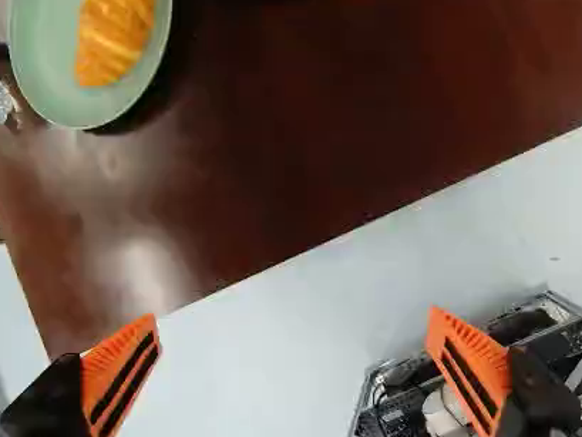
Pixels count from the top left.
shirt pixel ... no shirt in view
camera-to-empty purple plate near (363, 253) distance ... no empty purple plate in view
